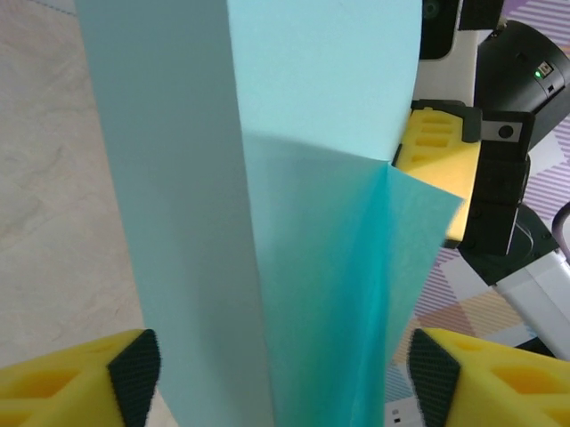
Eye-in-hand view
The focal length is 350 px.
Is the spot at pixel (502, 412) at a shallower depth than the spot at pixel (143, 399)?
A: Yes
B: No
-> A
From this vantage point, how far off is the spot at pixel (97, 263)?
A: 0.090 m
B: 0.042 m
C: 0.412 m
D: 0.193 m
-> C
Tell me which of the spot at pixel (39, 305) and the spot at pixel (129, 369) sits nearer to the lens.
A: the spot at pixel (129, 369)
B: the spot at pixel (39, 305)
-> A
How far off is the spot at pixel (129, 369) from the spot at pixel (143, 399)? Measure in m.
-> 0.013 m
